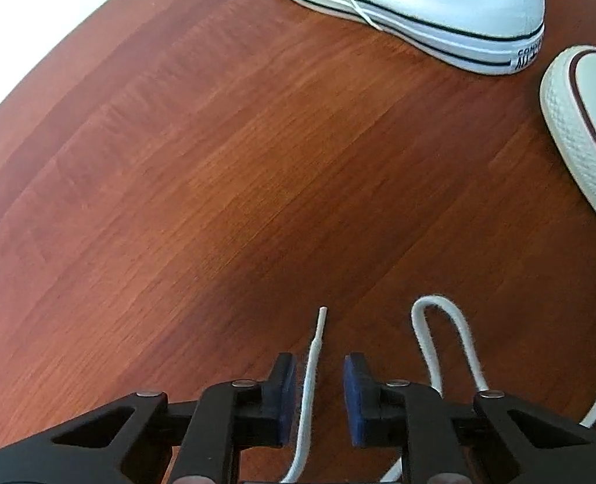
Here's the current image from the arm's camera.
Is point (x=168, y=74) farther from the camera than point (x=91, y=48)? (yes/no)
no
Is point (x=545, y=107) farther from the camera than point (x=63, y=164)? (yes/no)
no
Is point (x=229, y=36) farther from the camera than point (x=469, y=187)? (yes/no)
yes
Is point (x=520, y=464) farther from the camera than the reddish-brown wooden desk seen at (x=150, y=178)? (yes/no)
no
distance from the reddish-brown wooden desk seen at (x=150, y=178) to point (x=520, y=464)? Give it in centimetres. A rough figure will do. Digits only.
24
